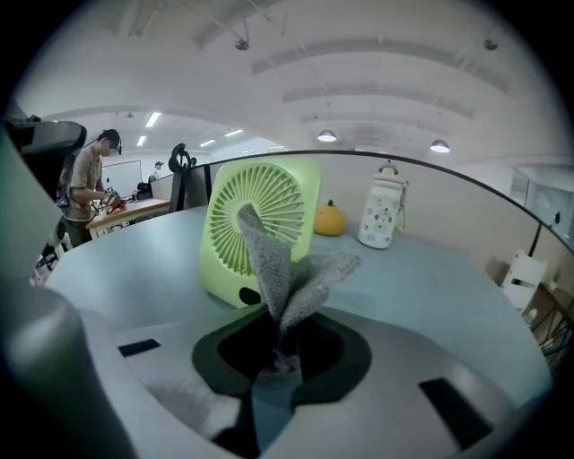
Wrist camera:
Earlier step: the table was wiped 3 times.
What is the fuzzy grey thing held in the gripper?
A grey cloth
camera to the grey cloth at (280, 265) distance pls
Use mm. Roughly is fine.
I'd say 76 mm.
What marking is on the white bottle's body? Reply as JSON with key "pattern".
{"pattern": "small scattered printed shapes"}
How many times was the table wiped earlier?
The table was wiped 3 times.
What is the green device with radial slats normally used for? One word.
Cooling
